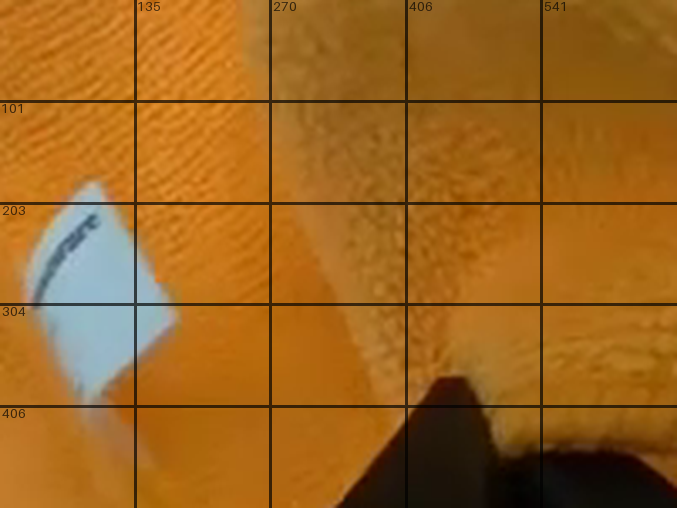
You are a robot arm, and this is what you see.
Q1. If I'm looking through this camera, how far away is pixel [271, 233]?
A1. About 135 mm.

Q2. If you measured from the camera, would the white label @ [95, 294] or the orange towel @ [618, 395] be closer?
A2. The orange towel.

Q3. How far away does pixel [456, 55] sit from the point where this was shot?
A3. About 102 mm.

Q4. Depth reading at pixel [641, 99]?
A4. About 97 mm.

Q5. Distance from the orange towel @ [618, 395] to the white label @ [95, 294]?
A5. About 72 mm.

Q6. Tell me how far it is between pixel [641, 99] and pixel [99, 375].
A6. About 73 mm.

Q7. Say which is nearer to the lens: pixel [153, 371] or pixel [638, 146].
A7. Pixel [638, 146].

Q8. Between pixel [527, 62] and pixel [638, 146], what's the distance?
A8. About 13 mm.

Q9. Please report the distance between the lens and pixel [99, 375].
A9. About 134 mm.

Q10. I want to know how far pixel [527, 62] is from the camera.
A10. About 100 mm.

